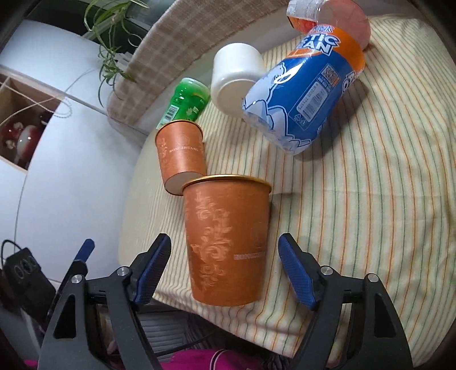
Determine the physical width of the orange cup at <225, 208>. Answer: The orange cup at <225, 208> measures 2.2 inches across.
The orange cup at <225, 208> or the green bottle at <190, 98>: which one is nearer the camera? Answer: Out of the orange cup at <225, 208> and the green bottle at <190, 98>, closest to the camera is the orange cup.
